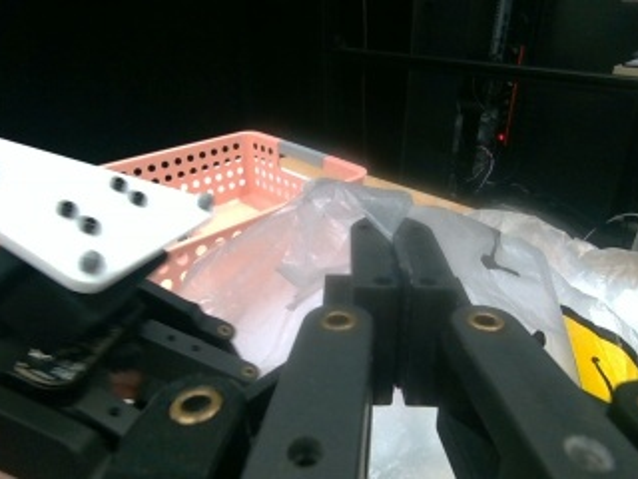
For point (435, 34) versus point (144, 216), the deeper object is point (435, 34).
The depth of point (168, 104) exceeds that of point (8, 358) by 109 cm.
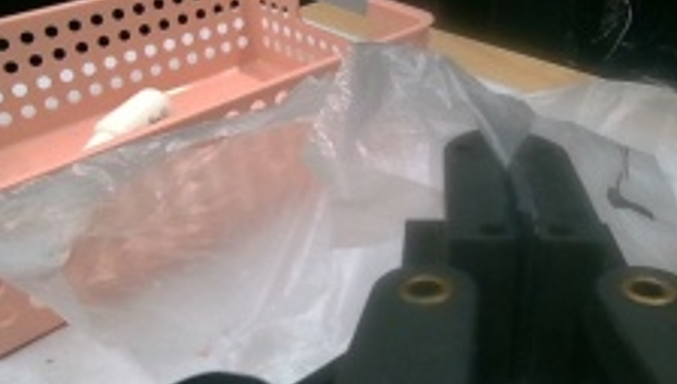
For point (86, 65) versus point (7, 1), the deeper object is point (7, 1).
